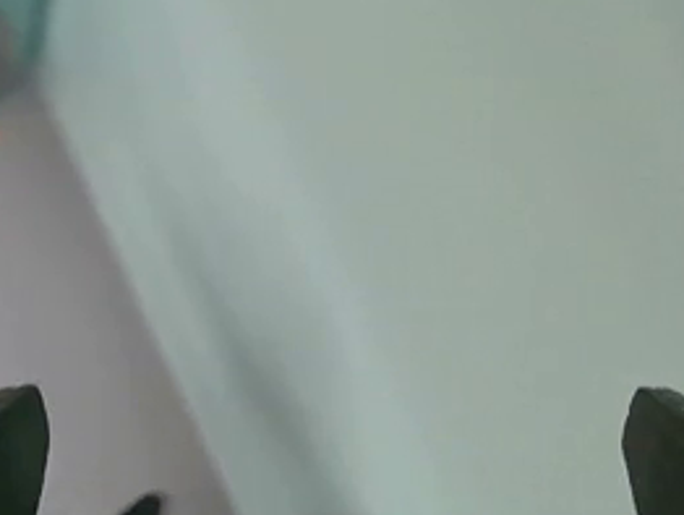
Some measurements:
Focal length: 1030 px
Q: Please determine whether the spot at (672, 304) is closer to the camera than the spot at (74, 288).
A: Yes
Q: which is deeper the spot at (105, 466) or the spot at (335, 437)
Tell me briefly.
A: Probably the spot at (105, 466).
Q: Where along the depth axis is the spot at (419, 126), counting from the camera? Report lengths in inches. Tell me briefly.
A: About 16.9 in.
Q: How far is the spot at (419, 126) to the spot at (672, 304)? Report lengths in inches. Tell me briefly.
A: About 5.3 in, straight-line.
